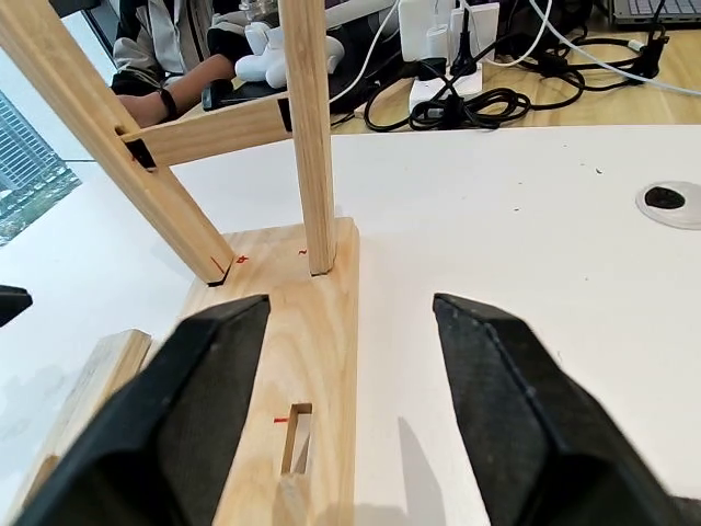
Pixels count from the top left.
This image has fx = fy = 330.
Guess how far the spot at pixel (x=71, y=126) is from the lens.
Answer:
19.9 centimetres.
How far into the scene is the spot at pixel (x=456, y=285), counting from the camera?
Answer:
About 25.2 centimetres from the camera.
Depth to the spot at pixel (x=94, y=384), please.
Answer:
24.0 centimetres or so.
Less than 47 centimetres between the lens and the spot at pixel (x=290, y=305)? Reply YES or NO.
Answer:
YES
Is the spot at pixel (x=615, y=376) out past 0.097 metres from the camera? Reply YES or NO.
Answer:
YES
